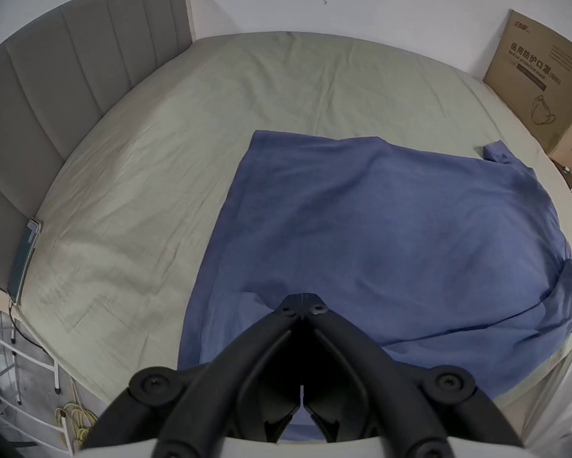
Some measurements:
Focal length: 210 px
Q: Distance of the spot at [126, 203] from the lens in mm?
A: Approximately 240 millimeters.
Q: Tell me which of the spot at [173, 66] and the spot at [203, 148] sits nearer to the lens.
A: The spot at [203, 148].
Q: Of the spot at [305, 131] and the spot at [166, 296], which one is farther from the camera?
A: The spot at [305, 131].
Q: What's the camera's distance to the spot at [191, 158] in mm?
A: Approximately 275 millimeters.
Q: Is distance camera to the spot at [289, 158] smaller than 120 millimeters?
A: Nope.
Q: Find the real distance, not the image one, between the spot at [203, 148] and the spot at [166, 296]. (in mm)
A: Approximately 207 millimeters.
